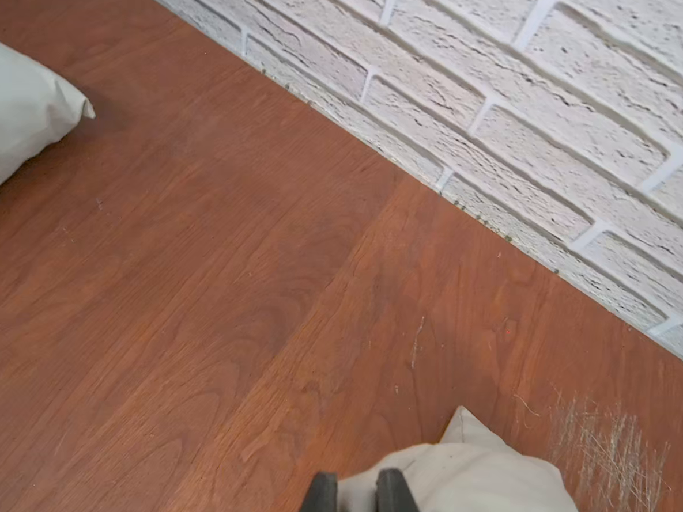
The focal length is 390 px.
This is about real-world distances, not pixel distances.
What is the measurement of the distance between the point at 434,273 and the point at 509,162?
150 millimetres

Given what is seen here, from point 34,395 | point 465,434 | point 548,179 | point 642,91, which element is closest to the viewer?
point 34,395

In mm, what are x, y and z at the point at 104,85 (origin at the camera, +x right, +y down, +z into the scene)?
(-256, -171, 444)

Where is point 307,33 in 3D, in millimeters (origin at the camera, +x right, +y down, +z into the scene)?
(-39, -249, 483)

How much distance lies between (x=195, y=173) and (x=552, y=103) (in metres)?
0.36

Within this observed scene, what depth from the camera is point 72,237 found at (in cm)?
34.0

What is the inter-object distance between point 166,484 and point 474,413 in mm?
246

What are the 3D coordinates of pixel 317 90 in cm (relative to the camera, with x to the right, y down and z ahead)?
(-2.9, -20.0, 51.9)

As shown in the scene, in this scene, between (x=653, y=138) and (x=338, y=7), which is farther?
(x=338, y=7)

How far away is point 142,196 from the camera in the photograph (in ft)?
1.24

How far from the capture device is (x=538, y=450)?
1.077 feet

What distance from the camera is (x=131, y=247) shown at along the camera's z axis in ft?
1.14

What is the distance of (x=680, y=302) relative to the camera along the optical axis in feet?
1.36

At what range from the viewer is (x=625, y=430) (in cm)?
36.0

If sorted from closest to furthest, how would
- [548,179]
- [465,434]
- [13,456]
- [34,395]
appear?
[13,456], [34,395], [465,434], [548,179]

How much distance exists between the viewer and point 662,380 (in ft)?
1.32

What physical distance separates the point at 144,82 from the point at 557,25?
43.0 cm

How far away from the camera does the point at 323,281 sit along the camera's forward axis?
374 mm

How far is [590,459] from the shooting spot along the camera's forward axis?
335 mm

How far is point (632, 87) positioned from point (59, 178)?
0.52m

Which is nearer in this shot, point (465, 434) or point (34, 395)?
point (34, 395)

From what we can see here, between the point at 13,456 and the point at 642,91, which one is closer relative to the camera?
the point at 13,456

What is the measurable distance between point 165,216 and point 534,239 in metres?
0.41
